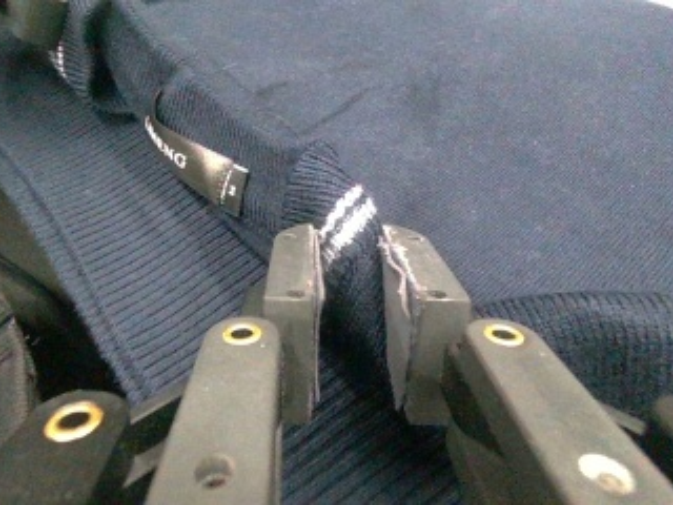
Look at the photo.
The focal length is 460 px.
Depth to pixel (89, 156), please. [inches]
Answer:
Looking through the camera, pixel (89, 156) is about 7.1in away.
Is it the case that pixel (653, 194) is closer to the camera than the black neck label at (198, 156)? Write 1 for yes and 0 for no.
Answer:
0
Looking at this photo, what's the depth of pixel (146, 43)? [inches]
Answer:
Seen from the camera, pixel (146, 43) lies at a depth of 6.7in.
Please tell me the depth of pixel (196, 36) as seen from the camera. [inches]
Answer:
The distance between the lens and pixel (196, 36) is 9.7in.
